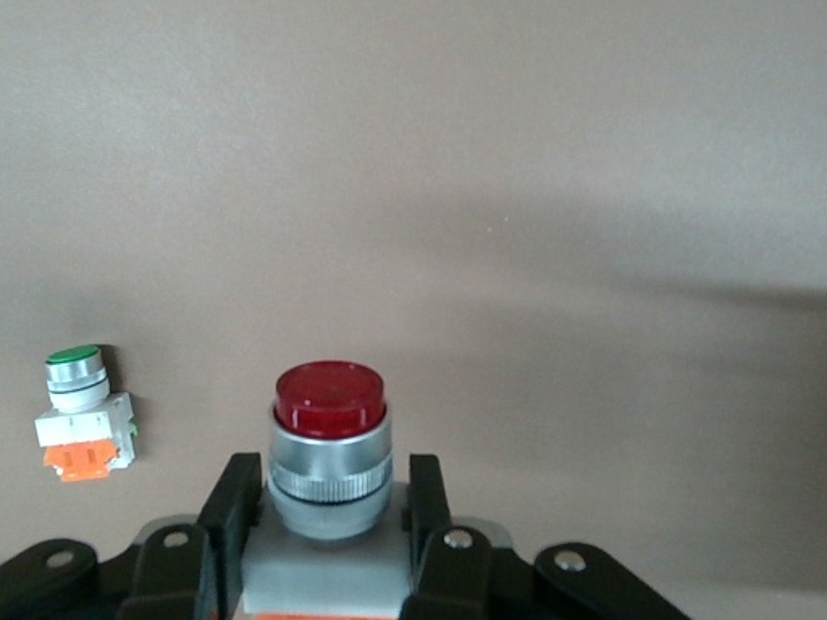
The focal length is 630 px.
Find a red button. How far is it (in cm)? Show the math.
Position in the image: (330, 401)
Edges: (275, 400), (385, 400)
Span in the image = 385 - 275 = 110 px
Actual span ≈ 2.3 cm
Distance = focal length × actual span / span in the image = 630 × 2.3 / 110 = 13.2 cm
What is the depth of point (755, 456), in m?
0.34
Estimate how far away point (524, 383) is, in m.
0.33
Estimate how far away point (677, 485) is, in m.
0.34
